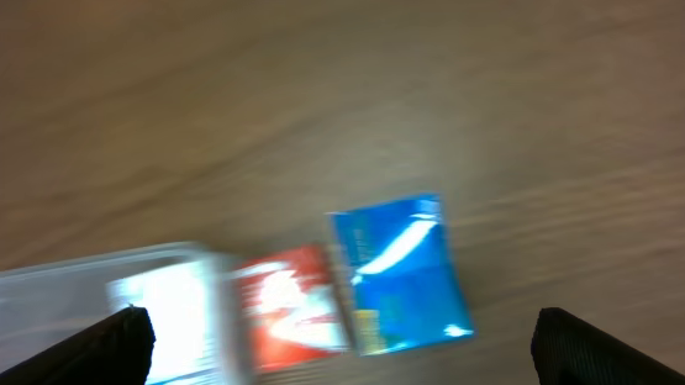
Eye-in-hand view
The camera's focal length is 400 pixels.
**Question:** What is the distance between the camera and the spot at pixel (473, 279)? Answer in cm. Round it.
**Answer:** 33

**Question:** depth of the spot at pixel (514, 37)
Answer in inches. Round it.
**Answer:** 14

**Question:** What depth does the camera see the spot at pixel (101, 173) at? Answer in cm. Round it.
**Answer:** 40

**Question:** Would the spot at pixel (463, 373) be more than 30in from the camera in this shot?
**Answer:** Nope

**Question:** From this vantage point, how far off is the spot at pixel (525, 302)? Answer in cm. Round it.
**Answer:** 32

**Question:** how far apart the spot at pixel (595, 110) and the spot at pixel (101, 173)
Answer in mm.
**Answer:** 459

